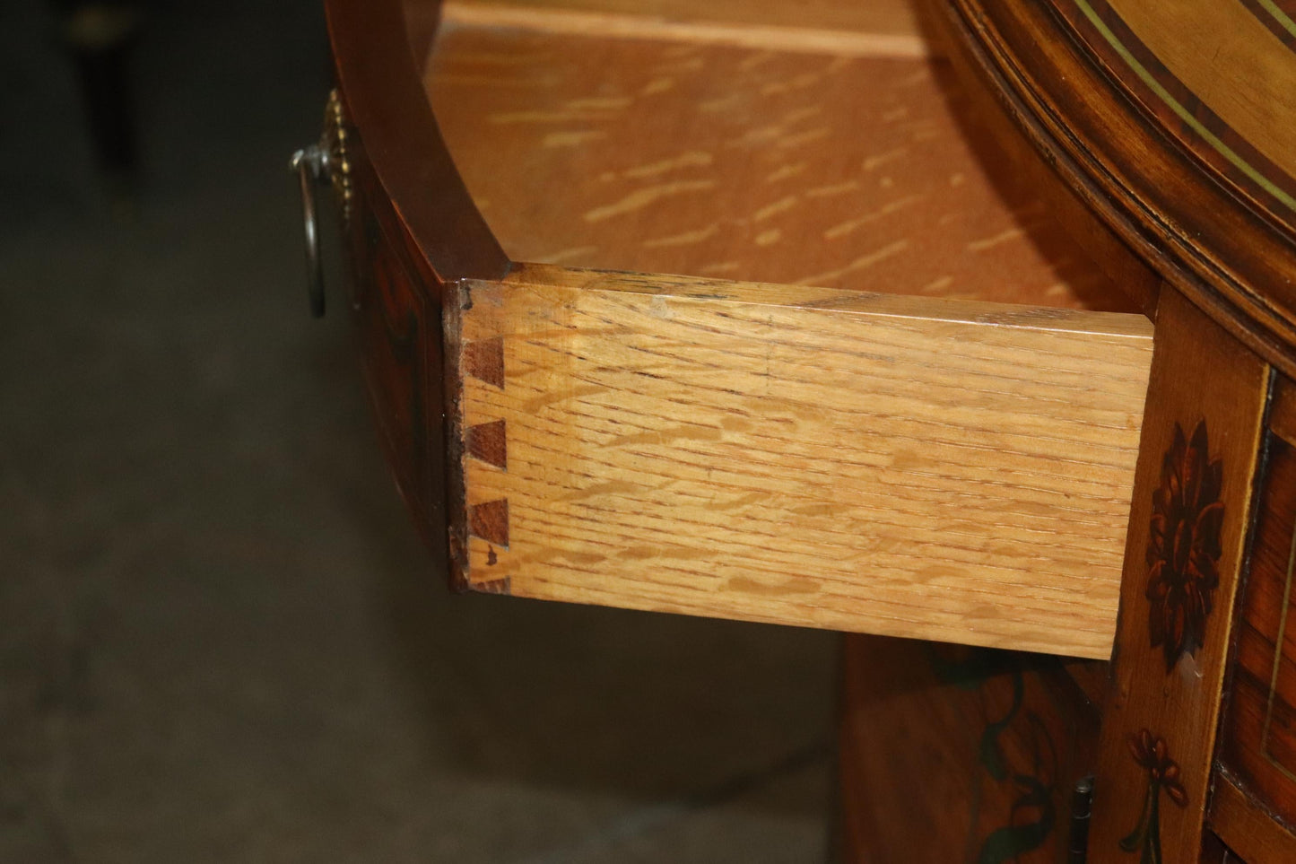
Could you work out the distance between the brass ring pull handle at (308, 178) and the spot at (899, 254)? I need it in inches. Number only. 7.3
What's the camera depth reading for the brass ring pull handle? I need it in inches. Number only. 29.2
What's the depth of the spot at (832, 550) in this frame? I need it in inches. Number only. 23.4
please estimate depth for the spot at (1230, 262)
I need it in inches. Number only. 20.8
